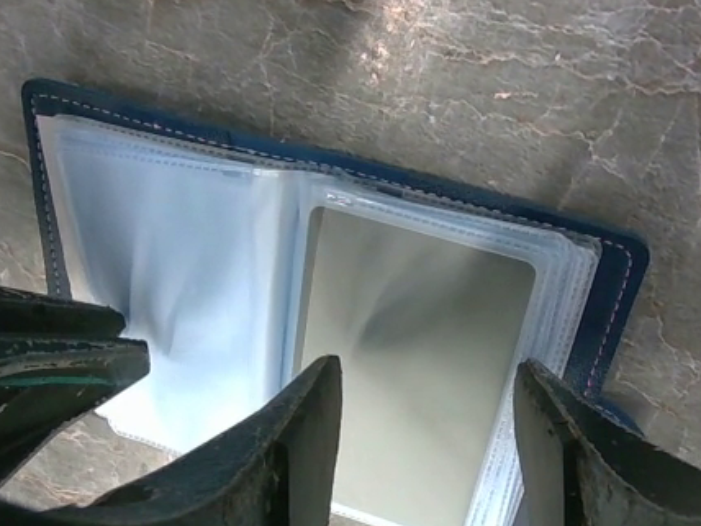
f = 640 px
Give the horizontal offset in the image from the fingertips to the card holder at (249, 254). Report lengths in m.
left 0.045 m
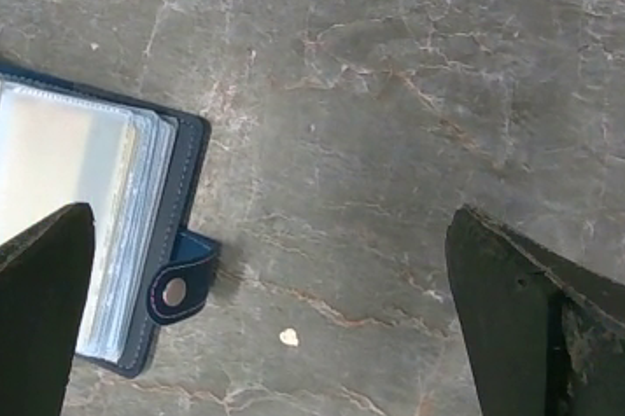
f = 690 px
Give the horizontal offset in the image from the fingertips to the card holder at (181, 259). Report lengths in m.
left 0.033 m
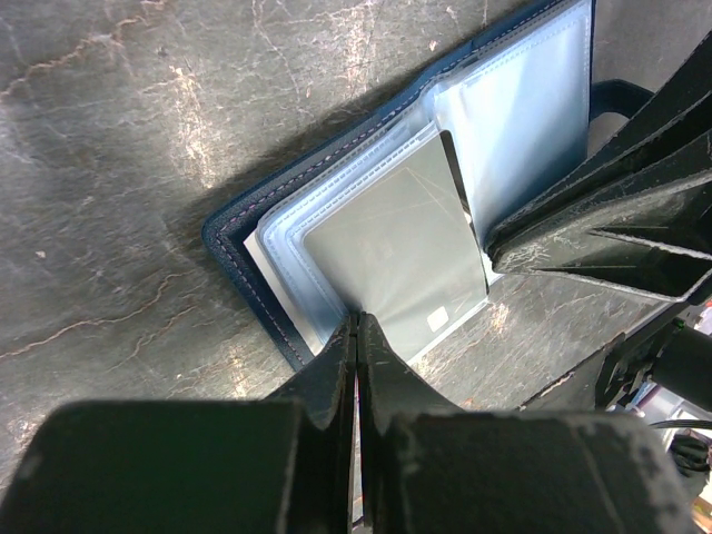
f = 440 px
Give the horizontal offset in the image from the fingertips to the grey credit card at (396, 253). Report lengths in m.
right 0.013 m
